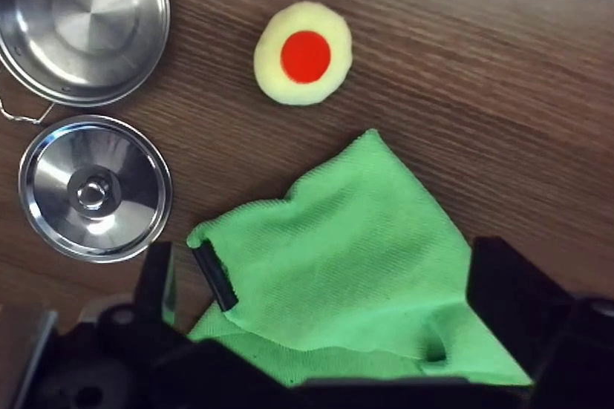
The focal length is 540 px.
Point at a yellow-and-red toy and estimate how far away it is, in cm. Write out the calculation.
Pixel: (303, 53)
Edges: (278, 102), (329, 9)
Size in the image = √((329 − 278)² + (102 − 9)²) = 106 px
Actual size ≈ 5.4 cm
Depth = focal length × actual size ÷ size in the image = 540 × 5.4 ÷ 106 = 27.5 cm
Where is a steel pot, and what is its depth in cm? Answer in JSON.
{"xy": [76, 13], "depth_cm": 31.0}
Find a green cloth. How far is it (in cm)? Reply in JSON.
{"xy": [350, 250], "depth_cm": 33.2}
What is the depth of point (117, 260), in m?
0.362
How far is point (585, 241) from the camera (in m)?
0.340
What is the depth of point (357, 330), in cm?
34.4
